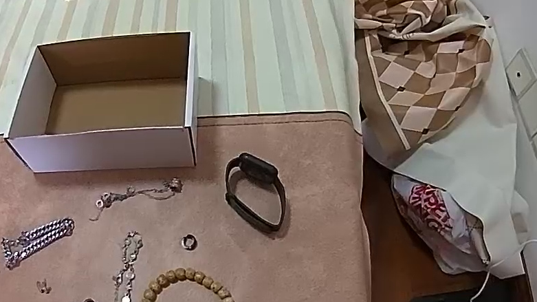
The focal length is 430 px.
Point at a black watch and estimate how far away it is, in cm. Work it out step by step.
Position in the image: (258, 170)
Endpoints: (256, 157), (256, 228)
Size in pixels = 228 − 157 = 71 px
Actual size ≈ 6.4 cm
Depth = focal length × actual size / size in pixels = 430 × 6.4 / 71 = 38.8 cm
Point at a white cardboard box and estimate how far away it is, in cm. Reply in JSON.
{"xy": [108, 102], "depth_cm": 43.9}
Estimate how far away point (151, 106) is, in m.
0.441
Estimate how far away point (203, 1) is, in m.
0.525
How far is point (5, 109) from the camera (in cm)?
43.0
